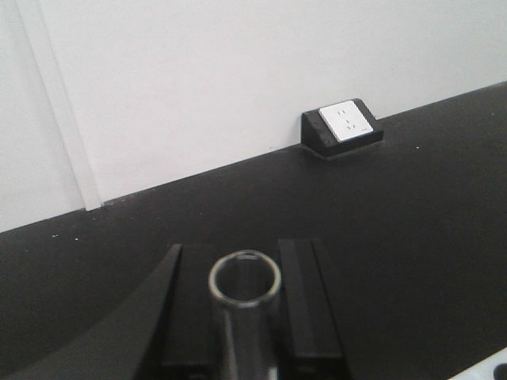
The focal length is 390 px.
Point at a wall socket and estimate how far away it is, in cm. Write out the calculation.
Position in the image: (347, 123)
Edges: (335, 104), (356, 136)
Span in the image = sqrt((356 - 335)^2 + (136 - 104)^2) = 38 px
Real span ≈ 8.3 cm
Depth = focal length * real span / span in the image = 390 * 8.3 / 38 = 85.2 cm
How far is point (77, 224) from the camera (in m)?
0.638
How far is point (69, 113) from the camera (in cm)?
60.1
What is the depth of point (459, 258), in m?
0.508
